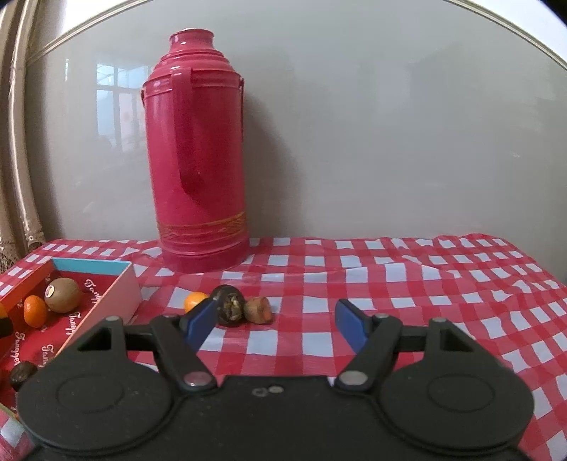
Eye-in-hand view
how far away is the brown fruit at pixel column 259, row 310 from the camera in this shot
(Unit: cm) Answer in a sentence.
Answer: Seen from the camera, the brown fruit at pixel column 259, row 310 lies at a depth of 26.9 cm.
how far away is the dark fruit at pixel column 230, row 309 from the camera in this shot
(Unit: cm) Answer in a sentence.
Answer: Seen from the camera, the dark fruit at pixel column 230, row 309 lies at a depth of 26.6 cm.
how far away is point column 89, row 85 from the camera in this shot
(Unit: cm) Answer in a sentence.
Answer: Seen from the camera, point column 89, row 85 lies at a depth of 40.8 cm.
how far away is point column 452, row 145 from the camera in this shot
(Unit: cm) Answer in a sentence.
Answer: Seen from the camera, point column 452, row 145 lies at a depth of 41.6 cm.
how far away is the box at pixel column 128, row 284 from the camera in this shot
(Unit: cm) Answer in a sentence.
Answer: Seen from the camera, the box at pixel column 128, row 284 lies at a depth of 27.7 cm.
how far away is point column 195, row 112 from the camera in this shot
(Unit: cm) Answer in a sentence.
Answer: Seen from the camera, point column 195, row 112 lies at a depth of 28.5 cm.
